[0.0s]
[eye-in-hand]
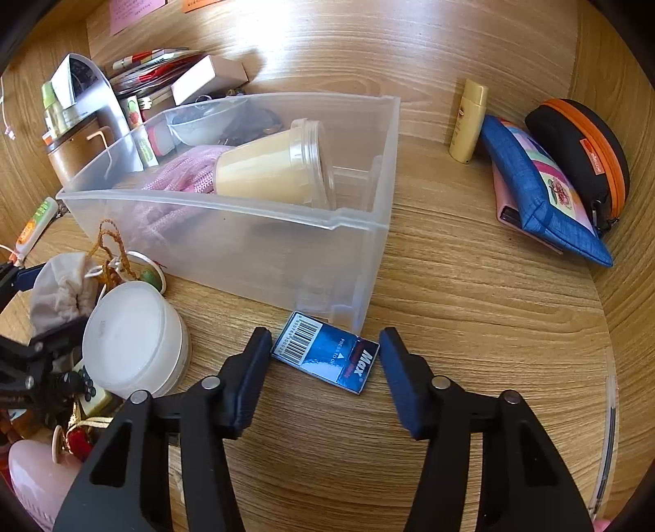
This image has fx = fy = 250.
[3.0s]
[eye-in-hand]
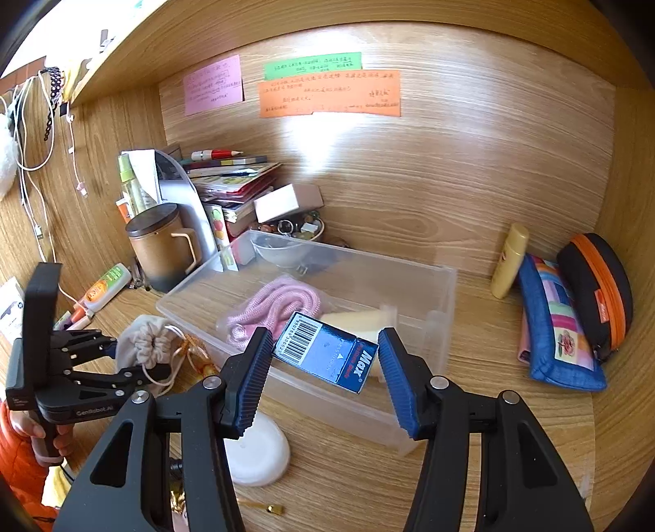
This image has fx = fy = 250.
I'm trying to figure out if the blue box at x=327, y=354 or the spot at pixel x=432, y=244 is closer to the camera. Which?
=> blue box at x=327, y=354
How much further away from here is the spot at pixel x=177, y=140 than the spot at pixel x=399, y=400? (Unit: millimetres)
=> 329
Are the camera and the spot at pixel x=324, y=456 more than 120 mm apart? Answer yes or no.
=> yes
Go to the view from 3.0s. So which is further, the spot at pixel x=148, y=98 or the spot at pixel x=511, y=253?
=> spot at pixel x=148, y=98
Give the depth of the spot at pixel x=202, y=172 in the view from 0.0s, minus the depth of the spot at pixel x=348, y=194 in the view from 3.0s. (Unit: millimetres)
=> -159
